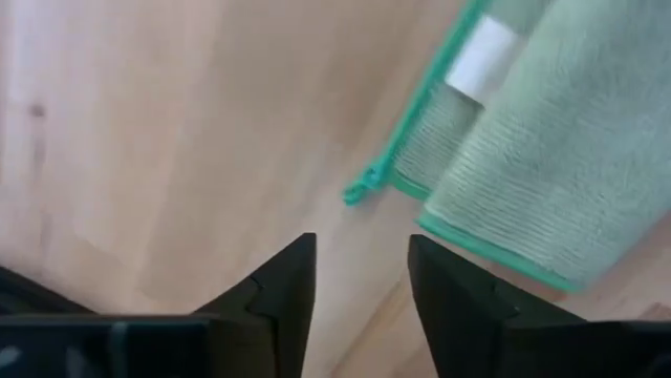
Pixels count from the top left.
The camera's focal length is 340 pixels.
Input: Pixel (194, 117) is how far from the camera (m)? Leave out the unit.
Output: 0.149
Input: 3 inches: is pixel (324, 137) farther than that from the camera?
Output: Yes.
